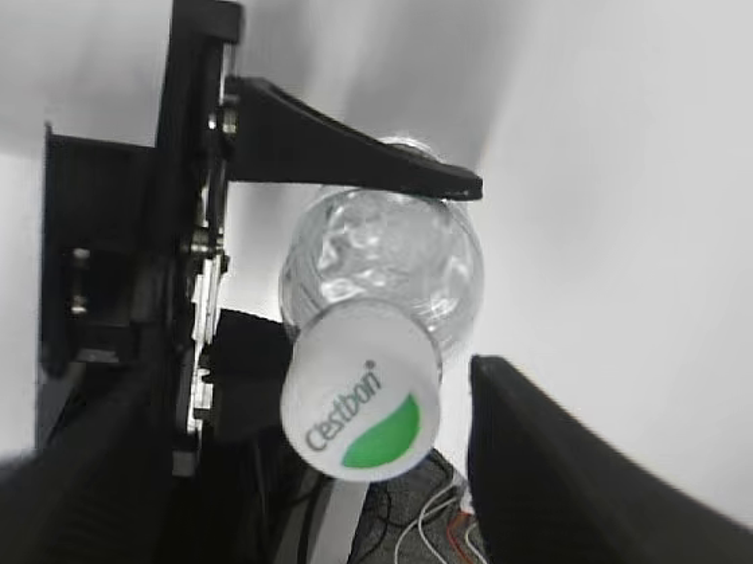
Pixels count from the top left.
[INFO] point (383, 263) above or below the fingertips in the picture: Above.
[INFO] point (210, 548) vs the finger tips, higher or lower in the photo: Lower.
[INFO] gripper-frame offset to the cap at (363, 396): 0.8 centimetres to the right, 0.2 centimetres up, 0.2 centimetres forward.
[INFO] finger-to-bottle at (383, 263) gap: 6.7 centimetres.
